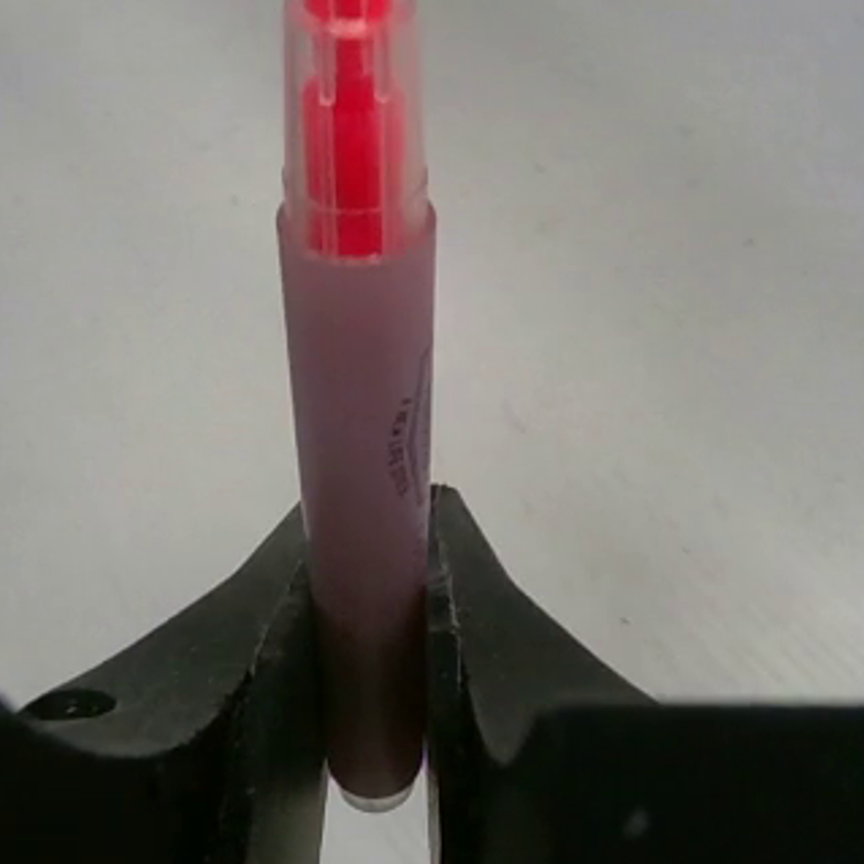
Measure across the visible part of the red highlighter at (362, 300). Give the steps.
Real size ≈ 1.0 cm
Edges: (285, 300), (432, 300)
Size in the image = 432 - 285 = 147 px
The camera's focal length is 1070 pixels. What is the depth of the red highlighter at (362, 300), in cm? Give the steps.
Depth = focal length × real size / size in the image = 1070 × 1.0 / 147 = 7.3 cm
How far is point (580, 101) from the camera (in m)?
0.324
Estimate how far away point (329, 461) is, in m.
0.085
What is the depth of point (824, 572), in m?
0.261
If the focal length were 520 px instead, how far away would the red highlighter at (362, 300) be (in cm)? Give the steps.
Depth = focal length × real size / size in the image = 520 × 1.0 / 147 = 3.5 cm
